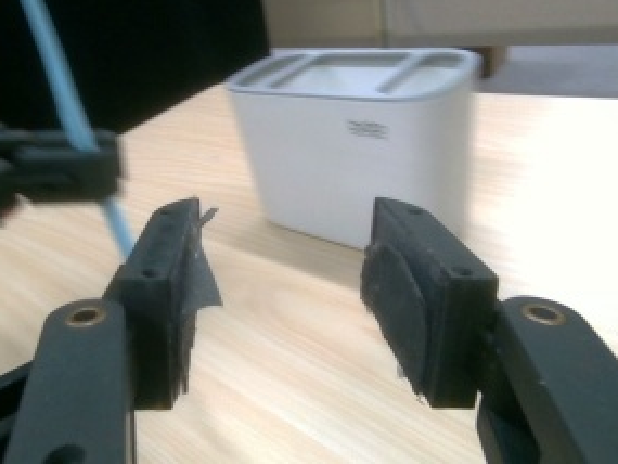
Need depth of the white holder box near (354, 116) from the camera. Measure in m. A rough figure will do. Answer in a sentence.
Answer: From the viewpoint of this photo, the white holder box near (354, 116) is 0.25 m away.
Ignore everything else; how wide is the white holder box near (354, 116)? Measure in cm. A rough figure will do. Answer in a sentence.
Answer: The span of the white holder box near (354, 116) from edge to edge is 14 cm.
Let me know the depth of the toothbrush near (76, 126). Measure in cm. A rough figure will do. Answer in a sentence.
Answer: The toothbrush near (76, 126) sits 20 cm from the camera.
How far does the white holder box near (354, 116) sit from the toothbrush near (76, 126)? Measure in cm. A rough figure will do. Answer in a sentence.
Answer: The segment joining the toothbrush near (76, 126) and the white holder box near (354, 116) has a length of 14 cm.
